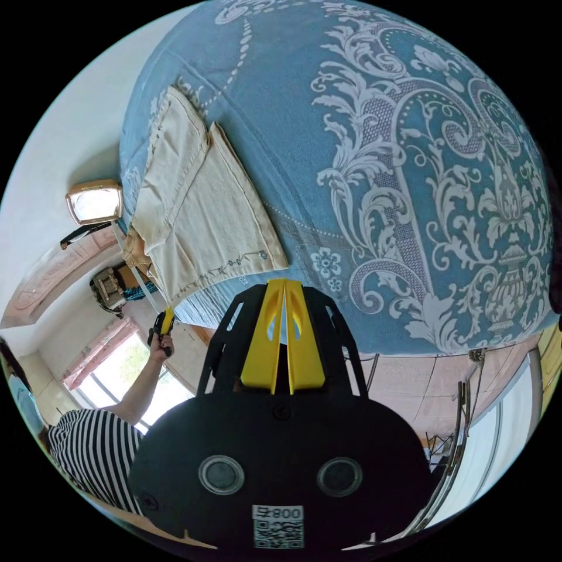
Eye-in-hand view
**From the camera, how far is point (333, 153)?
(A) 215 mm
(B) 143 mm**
B

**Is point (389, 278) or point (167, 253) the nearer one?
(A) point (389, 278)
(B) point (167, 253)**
A

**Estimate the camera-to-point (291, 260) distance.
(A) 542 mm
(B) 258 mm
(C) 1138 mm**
B

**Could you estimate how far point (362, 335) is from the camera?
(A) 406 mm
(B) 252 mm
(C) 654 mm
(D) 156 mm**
B

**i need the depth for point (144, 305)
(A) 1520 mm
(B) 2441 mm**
B

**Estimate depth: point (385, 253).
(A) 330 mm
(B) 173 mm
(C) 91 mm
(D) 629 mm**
B

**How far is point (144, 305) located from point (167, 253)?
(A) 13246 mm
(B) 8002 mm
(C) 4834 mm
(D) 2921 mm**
D

